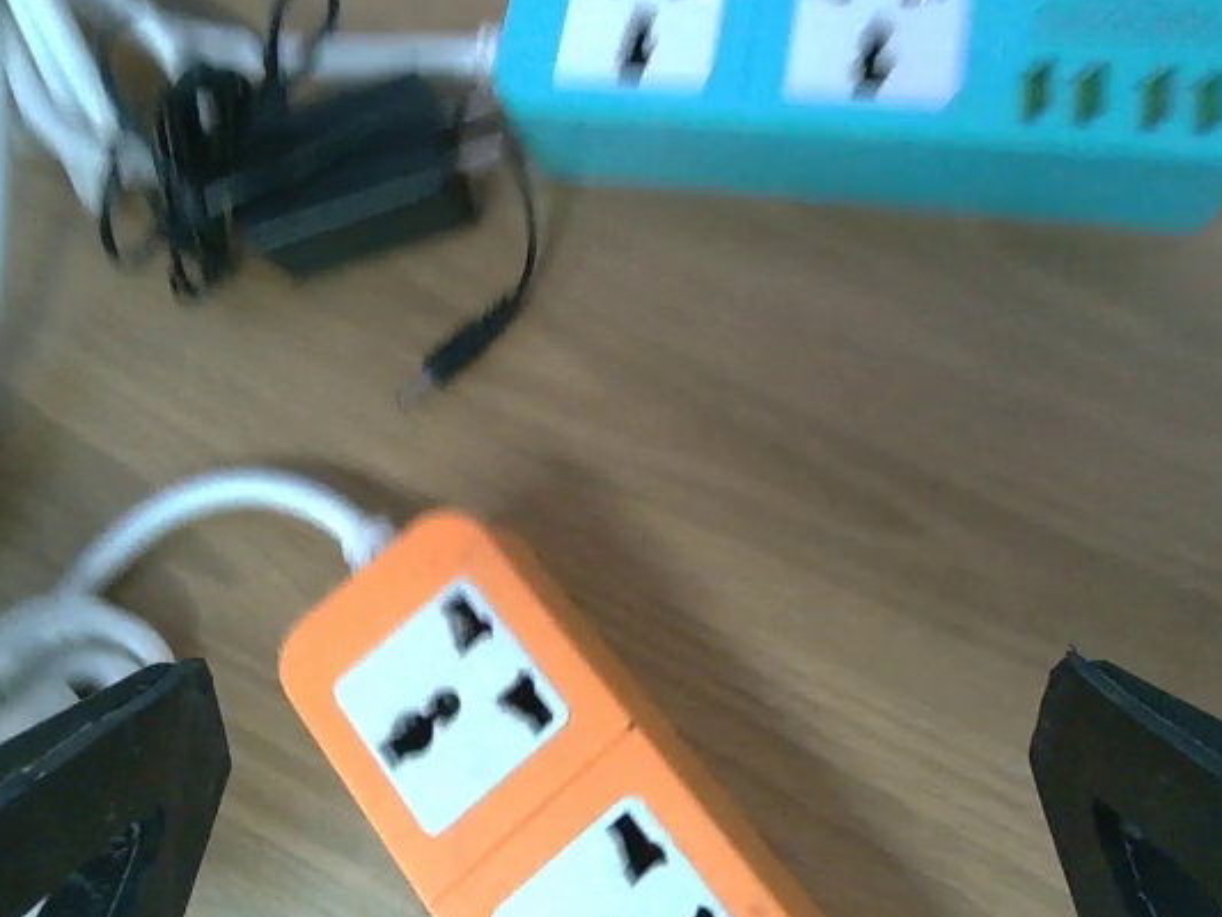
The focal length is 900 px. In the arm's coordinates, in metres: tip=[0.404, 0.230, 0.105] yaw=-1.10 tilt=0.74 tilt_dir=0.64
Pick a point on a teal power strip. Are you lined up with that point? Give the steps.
Teal power strip: pixel (899, 69)
Going straight down, the gripper lands at: (705, 681)
Gap right in the image ≈ 0.046 m
Gap up in the image ≈ 0.118 m
Image right, in the arm's axes = (cos(yaw), sin(yaw)) = (cos(-1.10), sin(-1.10)) = (0.454, -0.891)
Image up, in the arm's axes = (-sin(yaw), cos(yaw)) = (0.891, 0.454)
Move = gap right × image right + gap up × image up = 0.046 × (0.454, -0.891) + 0.118 × (0.891, 0.454) = (0.126, 0.013) m
Goal = tip + move = (0.404, 0.230) + (0.126, 0.013) = (0.530, 0.243) m
Length of the move = √(0.126² + 0.013²) = 0.127 m
Lined up (within 0.02 m)? 0.127 ≥ 0.02, so no
